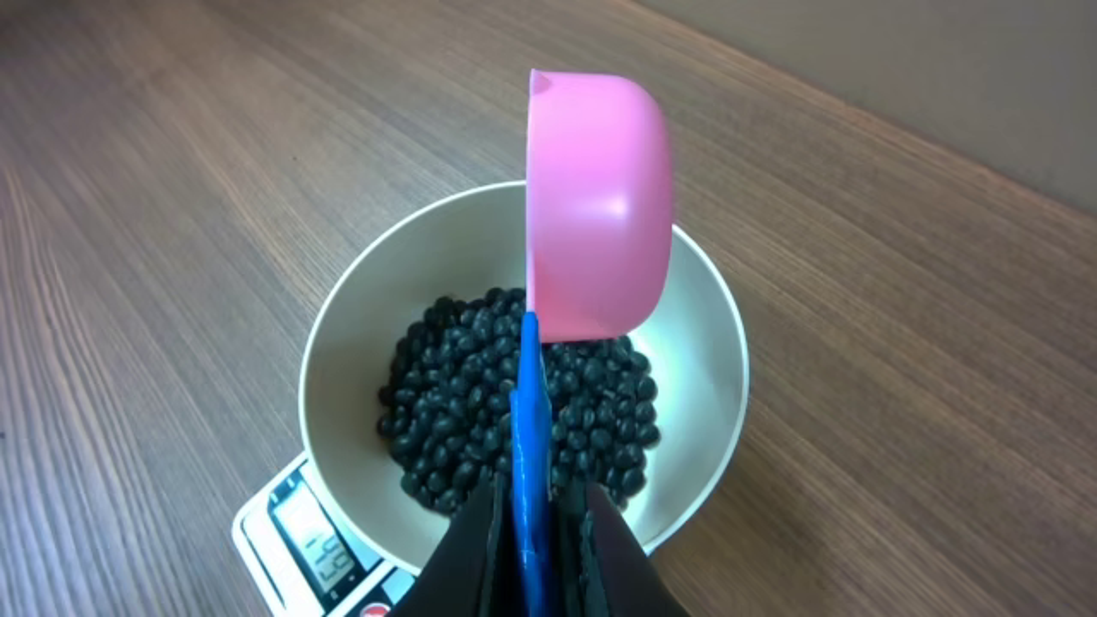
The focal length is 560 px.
To fit around the pink scoop, the fingers should spread 35 mm.
The longest side of the pink scoop is approximately 69 mm.
The distance of the white bowl at [451, 254] from the white scale at [321, 575] is about 160 mm.
